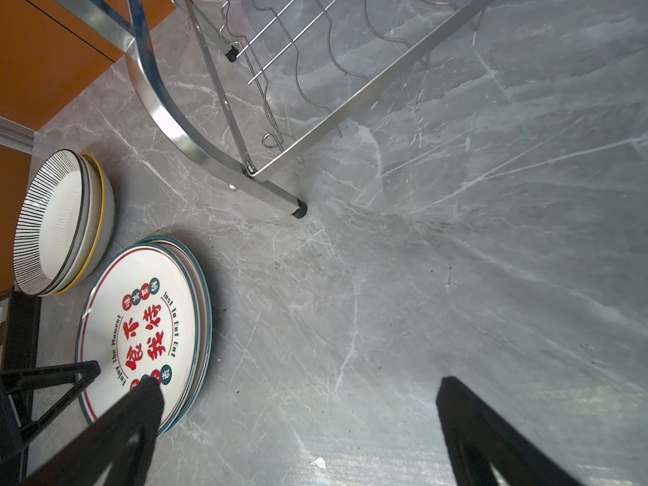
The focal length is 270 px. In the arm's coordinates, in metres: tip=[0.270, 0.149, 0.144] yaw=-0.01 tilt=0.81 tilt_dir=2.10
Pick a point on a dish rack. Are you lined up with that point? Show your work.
Dish rack: pixel (127, 34)
Where the gripper would land if lowered straight down: (388, 343)
Offset right in the image ≈ -0.108 m
Offset up in the image ≈ 0.170 m
Image right, in the arm's axes = (cos(yaw), sin(yaw)) = (cos(-0.01), sin(-0.01)) = (1.000, -0.010)
Image up, in the arm's axes = (-sin(yaw), cos(yaw)) = (0.010, 1.000)
Move = offset right * image right + offset up * image up = -0.108 * (1.000, -0.010) + 0.170 * (0.010, 1.000) = (-0.106, 0.171) m
New position = tip + move = (0.270, 0.149) + (-0.106, 0.171) = (0.164, 0.320) m
Distance to move = sqrt((-0.106)^2 + 0.171^2) = 0.201 m
Lined up (within 0.02 m)? 0.201 >= 0.02, so no
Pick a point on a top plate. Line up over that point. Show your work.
Top plate: pixel (138, 331)
Where the gripper would land if lowered straight down: (388, 343)
Offset right in the image ≈ -0.287 m
Offset up in the image ≈ -0.007 m, ignoring height (the point only appears above the landing spot because of the viewpoint)
Image right, in the arm's axes = (cos(yaw), sin(yaw)) = (cos(-0.01), sin(-0.01)) = (1.000, -0.010)
Image up, in the arm's axes = (-sin(yaw), cos(yaw)) = (0.010, 1.000)
Move = offset right * image right + offset up * image up = -0.287 * (1.000, -0.010) + (-0.007) * (0.010, 1.000) = (-0.287, -0.004) m
New position = tip + move = (0.270, 0.149) + (-0.287, -0.004) = (-0.017, 0.145) m
Distance to move = sqrt((-0.287)^2 + (-0.004)^2) = 0.287 m
Lined up before the move (within 0.02 m)? 0.287 >= 0.02, so no
